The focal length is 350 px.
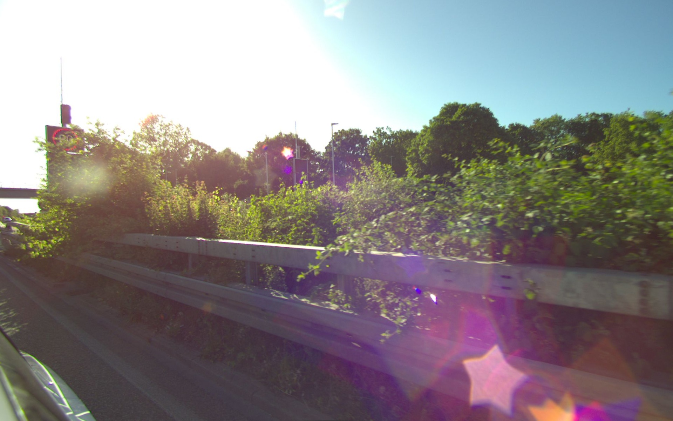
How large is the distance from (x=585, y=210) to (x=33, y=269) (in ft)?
40.8

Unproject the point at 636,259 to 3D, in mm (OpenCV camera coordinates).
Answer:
(1474, 235, 1691)

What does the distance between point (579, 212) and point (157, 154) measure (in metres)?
8.74

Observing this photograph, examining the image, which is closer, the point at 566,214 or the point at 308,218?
the point at 566,214

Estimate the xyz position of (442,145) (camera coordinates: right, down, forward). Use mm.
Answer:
(13065, -7305, 40900)

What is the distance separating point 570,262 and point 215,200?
8.42 metres

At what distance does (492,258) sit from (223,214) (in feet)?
13.5

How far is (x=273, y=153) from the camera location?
69728mm

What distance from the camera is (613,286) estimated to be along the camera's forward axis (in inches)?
62.9

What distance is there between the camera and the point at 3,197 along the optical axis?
66746mm

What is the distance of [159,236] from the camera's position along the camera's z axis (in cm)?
513

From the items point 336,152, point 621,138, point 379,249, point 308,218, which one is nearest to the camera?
point 379,249

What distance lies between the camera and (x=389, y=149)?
5862cm

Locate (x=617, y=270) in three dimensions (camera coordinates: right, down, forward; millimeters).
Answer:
(1408, 293, 1719)

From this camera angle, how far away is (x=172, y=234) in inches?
195

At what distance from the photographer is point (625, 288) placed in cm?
158

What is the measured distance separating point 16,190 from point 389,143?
72743 mm

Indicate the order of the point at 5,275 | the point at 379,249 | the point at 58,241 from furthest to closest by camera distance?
the point at 5,275
the point at 58,241
the point at 379,249

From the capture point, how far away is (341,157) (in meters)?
70.8

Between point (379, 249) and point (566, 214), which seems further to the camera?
point (379, 249)

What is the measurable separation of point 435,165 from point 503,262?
41.6m

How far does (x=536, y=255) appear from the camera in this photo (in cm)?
196

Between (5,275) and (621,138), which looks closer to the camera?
(5,275)
